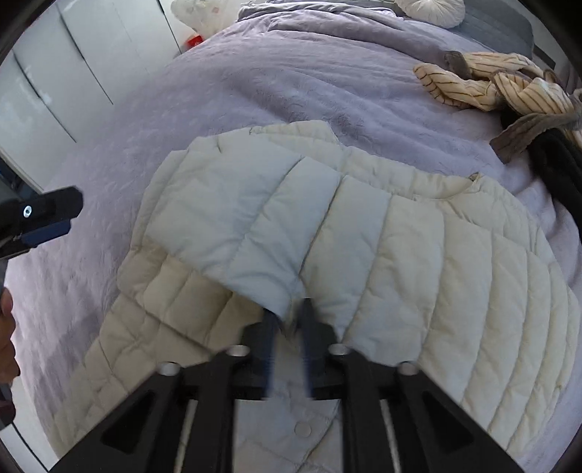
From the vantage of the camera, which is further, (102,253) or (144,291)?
(102,253)

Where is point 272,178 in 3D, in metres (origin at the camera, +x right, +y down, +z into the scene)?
(-0.012, -0.038, 0.145)

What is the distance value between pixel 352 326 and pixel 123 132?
57.5 centimetres

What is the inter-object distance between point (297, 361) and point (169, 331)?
9.9 centimetres

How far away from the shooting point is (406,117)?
27.2cm

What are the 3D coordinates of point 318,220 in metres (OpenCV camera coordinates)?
(0.017, -0.010, 0.142)

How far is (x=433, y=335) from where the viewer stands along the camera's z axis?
10.9 cm

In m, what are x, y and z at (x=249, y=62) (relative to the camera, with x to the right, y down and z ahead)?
(-0.102, -0.454, 0.455)

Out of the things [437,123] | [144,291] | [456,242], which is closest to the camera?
[456,242]

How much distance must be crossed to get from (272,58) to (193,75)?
21.9 cm

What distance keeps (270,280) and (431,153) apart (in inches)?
9.36

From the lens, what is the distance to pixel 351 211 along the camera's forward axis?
5.76 inches

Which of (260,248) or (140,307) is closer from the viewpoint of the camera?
(260,248)

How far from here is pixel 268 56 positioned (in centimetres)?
46.9

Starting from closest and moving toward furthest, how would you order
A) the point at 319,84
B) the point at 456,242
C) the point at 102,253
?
the point at 456,242
the point at 102,253
the point at 319,84

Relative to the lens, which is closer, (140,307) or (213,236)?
(213,236)

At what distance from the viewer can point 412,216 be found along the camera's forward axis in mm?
149

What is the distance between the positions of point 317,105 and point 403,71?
0.987 ft

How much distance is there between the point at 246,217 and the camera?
0.424ft

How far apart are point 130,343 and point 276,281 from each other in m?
0.15

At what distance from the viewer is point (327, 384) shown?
2.45 inches

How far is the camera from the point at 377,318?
11.5 cm

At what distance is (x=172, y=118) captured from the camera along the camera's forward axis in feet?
1.15
